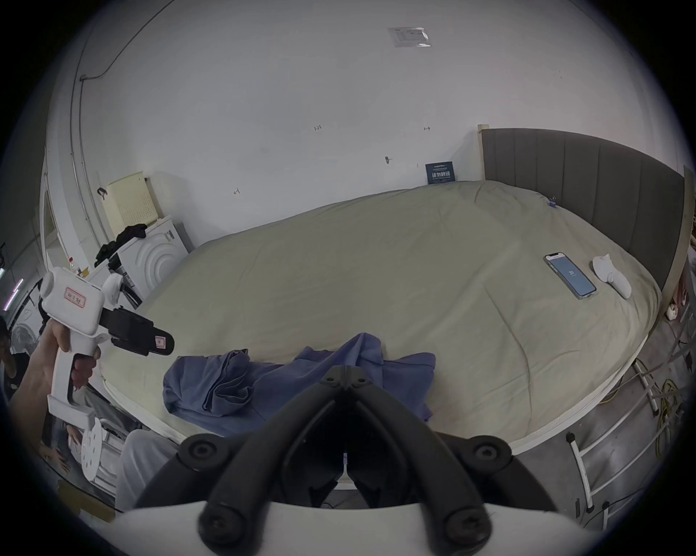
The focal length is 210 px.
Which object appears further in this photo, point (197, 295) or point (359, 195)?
point (359, 195)

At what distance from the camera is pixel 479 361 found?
0.740 ft

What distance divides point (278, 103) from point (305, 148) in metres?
0.34

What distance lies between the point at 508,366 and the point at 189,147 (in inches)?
71.81

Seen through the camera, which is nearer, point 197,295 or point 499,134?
point 197,295

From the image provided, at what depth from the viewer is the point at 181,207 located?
120.0cm

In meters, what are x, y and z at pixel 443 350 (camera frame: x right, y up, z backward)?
(0.133, -0.101, -0.258)

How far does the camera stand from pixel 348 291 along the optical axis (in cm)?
41.7

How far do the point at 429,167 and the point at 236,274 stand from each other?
3.717 ft

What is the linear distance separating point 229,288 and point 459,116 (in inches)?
56.08

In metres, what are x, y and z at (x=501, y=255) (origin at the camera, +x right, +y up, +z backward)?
(0.340, 0.050, -0.375)

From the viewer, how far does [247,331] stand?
389 millimetres

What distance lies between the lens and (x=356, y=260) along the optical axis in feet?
1.67

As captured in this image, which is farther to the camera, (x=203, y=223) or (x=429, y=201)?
(x=203, y=223)

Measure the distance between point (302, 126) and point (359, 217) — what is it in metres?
0.70

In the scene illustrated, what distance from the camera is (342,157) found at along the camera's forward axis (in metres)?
1.04

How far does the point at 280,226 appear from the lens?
0.98 meters

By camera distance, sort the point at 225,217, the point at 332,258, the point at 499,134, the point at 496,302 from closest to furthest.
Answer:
the point at 496,302
the point at 332,258
the point at 499,134
the point at 225,217

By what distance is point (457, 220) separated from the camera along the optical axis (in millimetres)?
549

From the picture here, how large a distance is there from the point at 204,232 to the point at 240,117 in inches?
35.01

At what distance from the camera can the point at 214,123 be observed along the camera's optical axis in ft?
2.87

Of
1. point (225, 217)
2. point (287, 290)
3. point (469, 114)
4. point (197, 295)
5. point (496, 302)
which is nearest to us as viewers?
point (496, 302)

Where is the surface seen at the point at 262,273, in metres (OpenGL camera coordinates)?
(-0.259, 0.016, -0.586)
